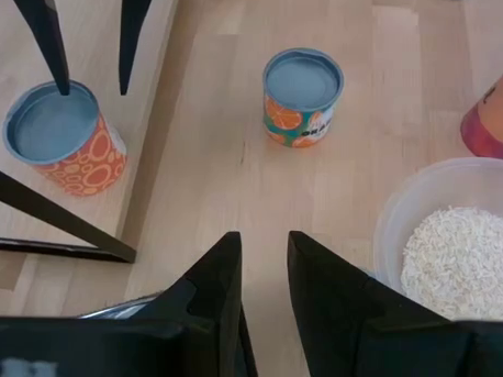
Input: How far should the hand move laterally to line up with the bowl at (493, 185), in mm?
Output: right by 188 mm
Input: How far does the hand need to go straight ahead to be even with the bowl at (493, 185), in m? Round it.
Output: roughly 0.15 m
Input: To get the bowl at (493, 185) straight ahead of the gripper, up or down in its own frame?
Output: down
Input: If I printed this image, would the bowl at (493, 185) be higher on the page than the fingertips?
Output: yes
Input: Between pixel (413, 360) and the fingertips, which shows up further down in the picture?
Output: pixel (413, 360)
